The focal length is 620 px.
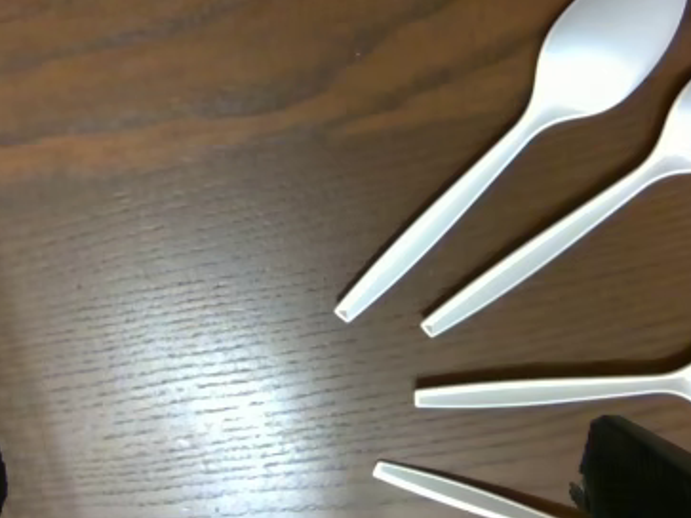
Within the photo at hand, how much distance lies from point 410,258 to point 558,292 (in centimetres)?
5.9

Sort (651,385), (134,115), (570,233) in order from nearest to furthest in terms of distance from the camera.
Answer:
(134,115) < (570,233) < (651,385)

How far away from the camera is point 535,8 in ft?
0.704

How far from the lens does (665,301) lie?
251 mm

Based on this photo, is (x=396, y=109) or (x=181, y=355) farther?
(x=181, y=355)

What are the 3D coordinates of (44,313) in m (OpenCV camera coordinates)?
(-0.122, 0.022, 0.240)

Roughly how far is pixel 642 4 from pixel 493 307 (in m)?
0.117

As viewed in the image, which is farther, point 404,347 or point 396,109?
point 404,347

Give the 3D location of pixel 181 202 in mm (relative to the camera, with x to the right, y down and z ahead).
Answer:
(-62, -21, 229)

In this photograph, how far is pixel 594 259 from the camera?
9.62 inches

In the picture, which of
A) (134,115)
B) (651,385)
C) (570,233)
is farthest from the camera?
(651,385)

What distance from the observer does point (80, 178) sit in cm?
22.4

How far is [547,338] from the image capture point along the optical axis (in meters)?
0.254

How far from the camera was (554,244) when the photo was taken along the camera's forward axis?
239 mm

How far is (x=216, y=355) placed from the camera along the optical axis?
24.9 centimetres

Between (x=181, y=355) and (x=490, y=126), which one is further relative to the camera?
(x=181, y=355)

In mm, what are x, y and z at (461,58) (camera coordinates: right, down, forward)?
(40, -70, 218)

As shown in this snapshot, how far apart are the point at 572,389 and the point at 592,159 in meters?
0.093

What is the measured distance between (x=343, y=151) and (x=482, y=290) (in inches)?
2.98

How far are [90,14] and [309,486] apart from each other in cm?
20.9

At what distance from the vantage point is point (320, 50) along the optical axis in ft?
0.704

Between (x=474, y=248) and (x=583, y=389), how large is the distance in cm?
7.5

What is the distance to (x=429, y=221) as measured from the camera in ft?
0.769
